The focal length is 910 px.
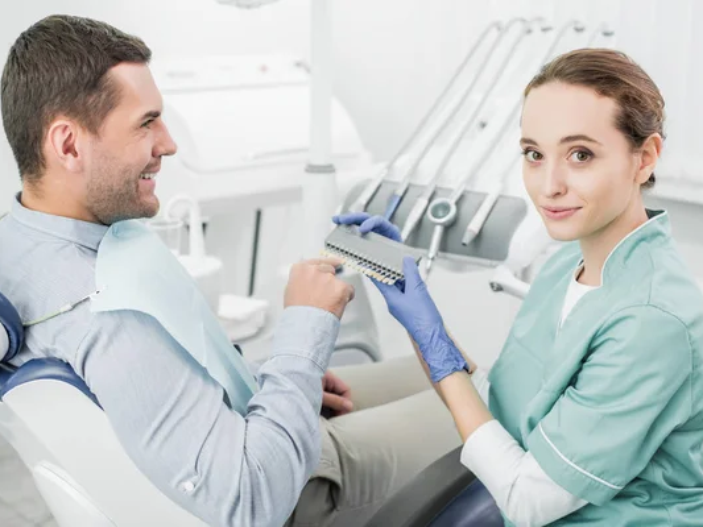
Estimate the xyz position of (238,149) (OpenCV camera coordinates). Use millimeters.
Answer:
(-279, -280, 2238)

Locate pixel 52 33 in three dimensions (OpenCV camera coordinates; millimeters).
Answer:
(-373, -287, 1133)

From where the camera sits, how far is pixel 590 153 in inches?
42.9

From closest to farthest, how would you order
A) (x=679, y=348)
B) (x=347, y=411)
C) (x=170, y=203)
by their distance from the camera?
(x=679, y=348) → (x=347, y=411) → (x=170, y=203)

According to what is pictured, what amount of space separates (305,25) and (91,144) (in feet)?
5.89

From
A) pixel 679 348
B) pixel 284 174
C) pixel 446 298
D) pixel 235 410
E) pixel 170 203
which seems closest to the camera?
pixel 679 348

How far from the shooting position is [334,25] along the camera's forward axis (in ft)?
9.79

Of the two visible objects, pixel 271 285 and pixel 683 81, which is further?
pixel 271 285

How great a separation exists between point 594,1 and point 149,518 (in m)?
1.76

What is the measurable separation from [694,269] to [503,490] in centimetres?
144

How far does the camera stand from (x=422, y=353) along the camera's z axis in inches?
49.8

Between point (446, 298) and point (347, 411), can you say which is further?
point (446, 298)

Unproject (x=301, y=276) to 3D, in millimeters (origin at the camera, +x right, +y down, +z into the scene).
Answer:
(-70, 18, 1273)

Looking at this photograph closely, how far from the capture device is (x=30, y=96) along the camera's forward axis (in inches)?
44.2

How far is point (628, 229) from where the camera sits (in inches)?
45.2

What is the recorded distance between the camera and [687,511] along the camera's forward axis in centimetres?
110

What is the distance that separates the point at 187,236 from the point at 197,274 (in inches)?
25.4

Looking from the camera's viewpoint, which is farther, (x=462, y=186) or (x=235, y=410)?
(x=462, y=186)

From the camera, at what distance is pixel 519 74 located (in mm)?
2114

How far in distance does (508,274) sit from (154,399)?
2.52ft

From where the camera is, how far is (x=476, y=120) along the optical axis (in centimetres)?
202

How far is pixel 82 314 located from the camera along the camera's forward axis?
1096 mm

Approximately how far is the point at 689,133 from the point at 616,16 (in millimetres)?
342
